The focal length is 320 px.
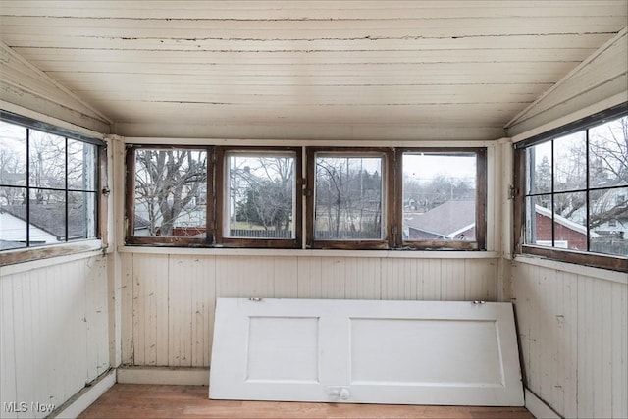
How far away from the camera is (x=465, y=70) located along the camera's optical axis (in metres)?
1.67

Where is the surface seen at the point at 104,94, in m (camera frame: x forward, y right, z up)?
(1.94, -1.26, 0.69)

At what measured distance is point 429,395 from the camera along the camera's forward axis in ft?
6.63

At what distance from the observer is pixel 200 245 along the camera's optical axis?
226 cm

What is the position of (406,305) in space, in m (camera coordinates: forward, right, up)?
(2.16, 0.62, -0.64)

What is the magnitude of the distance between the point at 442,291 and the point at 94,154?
8.31 feet

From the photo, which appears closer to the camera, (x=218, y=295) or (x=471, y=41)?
(x=471, y=41)

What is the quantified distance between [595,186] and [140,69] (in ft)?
7.85

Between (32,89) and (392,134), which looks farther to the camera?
(392,134)

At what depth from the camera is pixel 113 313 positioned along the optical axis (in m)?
2.25

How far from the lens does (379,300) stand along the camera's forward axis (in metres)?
2.19

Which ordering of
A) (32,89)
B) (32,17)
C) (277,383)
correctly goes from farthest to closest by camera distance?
(277,383), (32,89), (32,17)

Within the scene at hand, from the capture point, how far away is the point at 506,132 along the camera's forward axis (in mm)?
2256

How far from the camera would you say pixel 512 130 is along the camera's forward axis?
2.20m

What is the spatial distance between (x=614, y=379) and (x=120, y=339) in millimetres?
2864

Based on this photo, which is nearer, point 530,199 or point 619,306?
point 619,306

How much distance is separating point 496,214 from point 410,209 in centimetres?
58

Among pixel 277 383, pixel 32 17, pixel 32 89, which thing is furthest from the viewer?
pixel 277 383

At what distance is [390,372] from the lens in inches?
81.4

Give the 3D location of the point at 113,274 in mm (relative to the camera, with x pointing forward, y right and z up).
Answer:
(2238, -1390, -449)

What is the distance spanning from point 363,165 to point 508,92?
95cm

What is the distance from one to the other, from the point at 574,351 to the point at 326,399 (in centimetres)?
140

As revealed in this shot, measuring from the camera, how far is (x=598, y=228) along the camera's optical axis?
5.19ft
